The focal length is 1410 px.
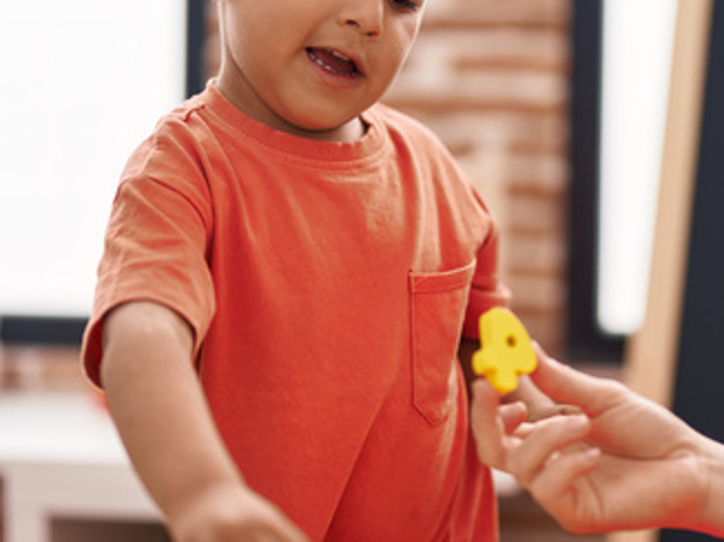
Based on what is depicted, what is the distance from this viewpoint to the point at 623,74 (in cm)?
247

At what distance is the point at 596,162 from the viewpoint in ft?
8.00

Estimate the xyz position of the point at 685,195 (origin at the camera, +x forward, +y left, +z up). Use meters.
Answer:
(1.87, -0.43, 0.10)

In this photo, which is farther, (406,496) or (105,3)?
(105,3)

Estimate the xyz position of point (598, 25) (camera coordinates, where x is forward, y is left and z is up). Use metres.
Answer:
(2.40, -0.41, 0.42)

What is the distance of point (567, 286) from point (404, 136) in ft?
4.56

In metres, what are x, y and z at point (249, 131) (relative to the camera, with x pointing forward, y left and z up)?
(1.01, 0.08, 0.10)

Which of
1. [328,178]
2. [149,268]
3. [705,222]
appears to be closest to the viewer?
[149,268]

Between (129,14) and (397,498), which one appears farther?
(129,14)

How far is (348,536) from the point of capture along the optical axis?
1.02 meters

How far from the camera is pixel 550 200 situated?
240cm

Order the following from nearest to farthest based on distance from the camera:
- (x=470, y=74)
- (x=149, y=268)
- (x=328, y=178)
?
1. (x=149, y=268)
2. (x=328, y=178)
3. (x=470, y=74)

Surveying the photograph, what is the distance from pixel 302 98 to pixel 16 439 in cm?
129

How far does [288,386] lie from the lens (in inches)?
38.4

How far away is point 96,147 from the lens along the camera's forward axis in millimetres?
2663

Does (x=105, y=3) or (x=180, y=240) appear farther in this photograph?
(x=105, y=3)

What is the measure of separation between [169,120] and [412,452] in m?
0.29

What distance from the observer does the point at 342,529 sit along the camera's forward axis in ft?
3.32

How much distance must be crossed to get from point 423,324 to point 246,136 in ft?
0.62

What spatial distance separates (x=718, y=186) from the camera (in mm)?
1866

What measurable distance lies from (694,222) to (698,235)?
19mm

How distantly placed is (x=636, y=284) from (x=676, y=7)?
0.71m

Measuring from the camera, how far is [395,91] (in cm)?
237
